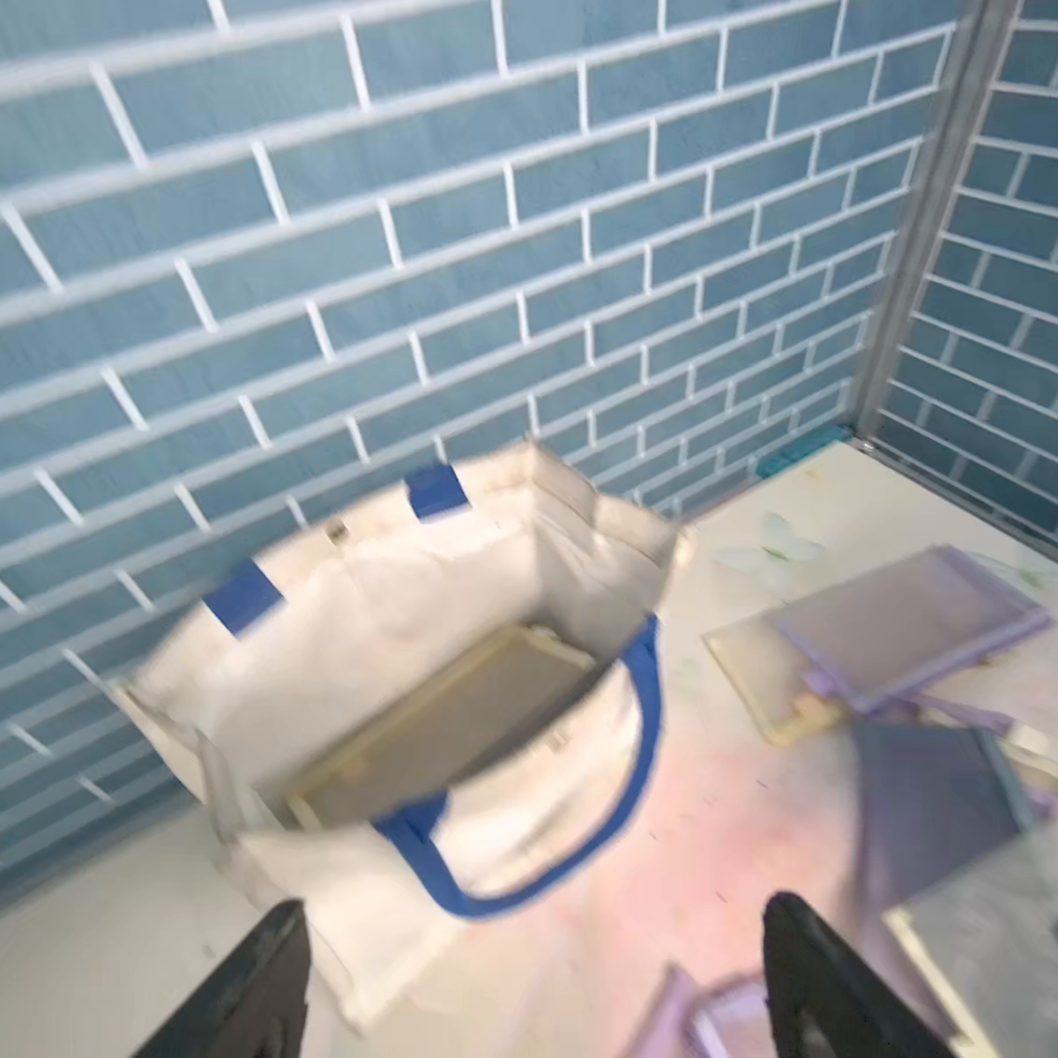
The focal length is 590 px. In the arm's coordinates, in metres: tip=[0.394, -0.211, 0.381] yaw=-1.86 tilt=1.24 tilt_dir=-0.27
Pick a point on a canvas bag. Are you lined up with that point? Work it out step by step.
Canvas bag: at (350, 587)
Spot straight below the gripper: below the picture
Gap right in the picture ≈ -0.151 m
Gap up in the picture ≈ 0.265 m
Picture right, in the arm's axes = (cos(yaw), sin(yaw)) = (cos(-1.86), sin(-1.86)) = (-0.285, -0.958)
Picture up, in the arm's axes = (-sin(yaw), cos(yaw)) = (0.958, -0.285)
Move = gap right × picture right + gap up × picture up = -0.151 × (-0.285, -0.958) + 0.265 × (0.958, -0.285) = (0.297, 0.069) m
Goal = tip + move = (0.394, -0.211) + (0.297, 0.069) = (0.691, -0.142) m
Distance to move = √(0.297² + 0.069²) = 0.305 m
Lined up (within 0.02 m)? 0.305 ≥ 0.02, so no
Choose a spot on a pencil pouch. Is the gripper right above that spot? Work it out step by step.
Pencil pouch: at (458, 706)
Spot straight below the gripper: below the picture
Gap right in the picture ≈ -0.087 m
Gap up in the picture ≈ 0.238 m
Picture right, in the arm's axes = (cos(yaw), sin(yaw)) = (cos(-1.86), sin(-1.86)) = (-0.285, -0.958)
Picture up, in the arm's axes = (-sin(yaw), cos(yaw)) = (0.958, -0.285)
Move = gap right × picture right + gap up × picture up = -0.087 × (-0.285, -0.958) + 0.238 × (0.958, -0.285) = (0.253, 0.016) m
Goal = tip + move = (0.394, -0.211) + (0.253, 0.016) = (0.647, -0.195) m
Distance to move = √(0.253² + 0.016²) = 0.254 m
Lined up (within 0.02 m)? 0.254 ≥ 0.02, so no
